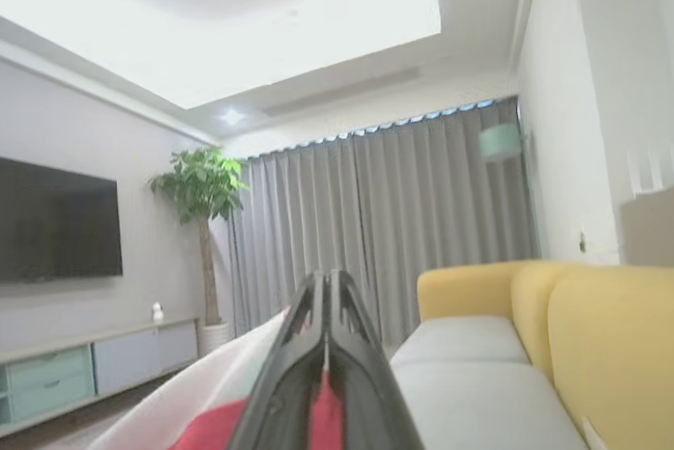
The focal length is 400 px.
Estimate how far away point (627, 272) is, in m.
0.937
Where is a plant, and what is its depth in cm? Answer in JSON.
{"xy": [203, 185], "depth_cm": 353.9}
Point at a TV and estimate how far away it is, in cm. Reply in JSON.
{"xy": [13, 221], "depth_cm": 227.0}
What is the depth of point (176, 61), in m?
2.906
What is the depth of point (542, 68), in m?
2.395
